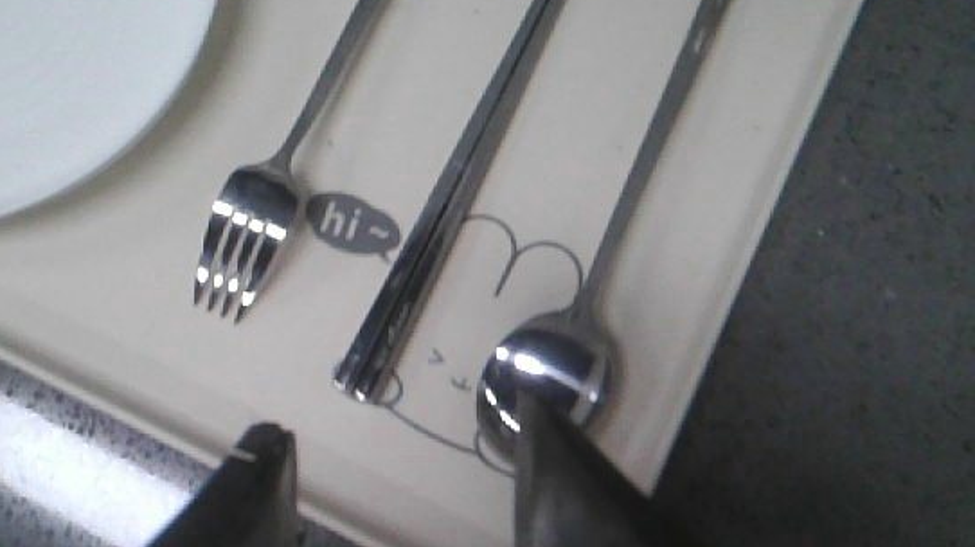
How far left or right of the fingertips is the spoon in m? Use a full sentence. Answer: For the fingers to line up with the spoon, the hand should shift 0.043 meters right.
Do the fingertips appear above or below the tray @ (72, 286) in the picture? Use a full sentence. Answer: The fingertips appear below the tray @ (72, 286) in the picture.
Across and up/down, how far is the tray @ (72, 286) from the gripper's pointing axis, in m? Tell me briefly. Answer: Go 0.105 meters left and 0.041 meters down.
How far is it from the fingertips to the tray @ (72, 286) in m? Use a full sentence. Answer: Measured at the fingertips, my distance to the tray is 0.194 meters.
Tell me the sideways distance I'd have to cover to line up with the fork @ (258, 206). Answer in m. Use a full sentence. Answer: I need to move sideways to line up with the fork @ (258, 206), and the move is 0.045 meters left.
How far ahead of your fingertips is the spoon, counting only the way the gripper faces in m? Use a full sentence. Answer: Projected onto the approach axis, the distance from the fingertips to the spoon comes to 0.129 meters.
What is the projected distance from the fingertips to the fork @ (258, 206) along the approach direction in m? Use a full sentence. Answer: Only counting the approach direction, the fork @ (258, 206) is forward of the fingertip plane by 0.156 meters.
